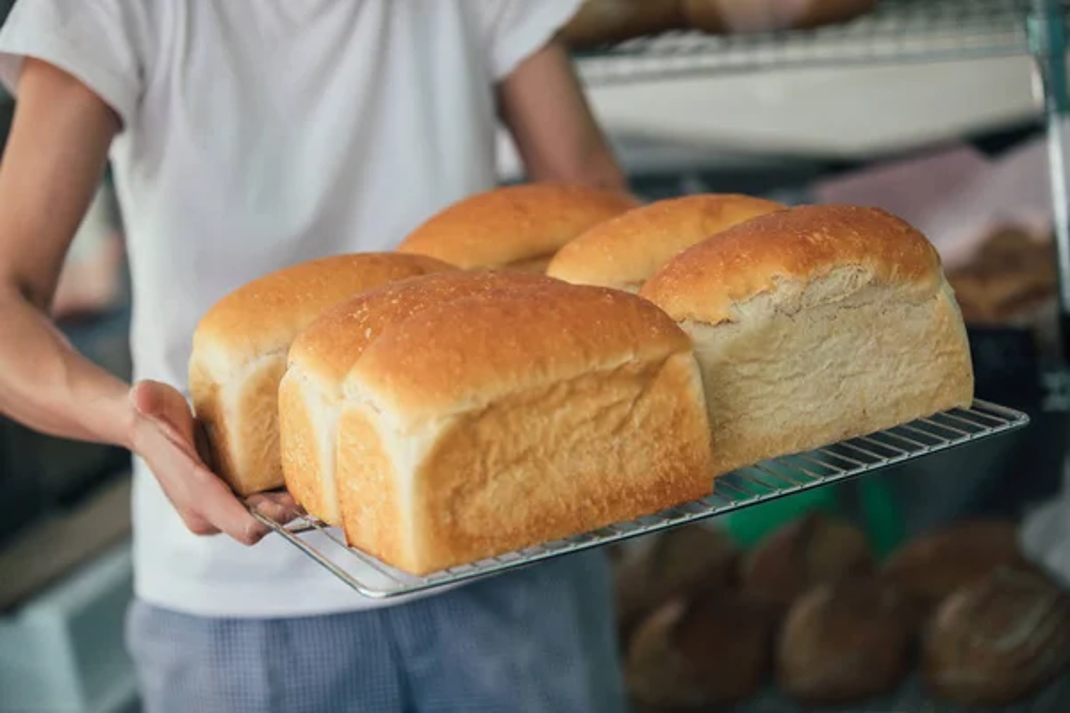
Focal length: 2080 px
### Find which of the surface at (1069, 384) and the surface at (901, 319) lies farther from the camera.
The surface at (1069, 384)

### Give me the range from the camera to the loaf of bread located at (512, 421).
0.977 m

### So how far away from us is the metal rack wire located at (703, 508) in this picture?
1.007 m

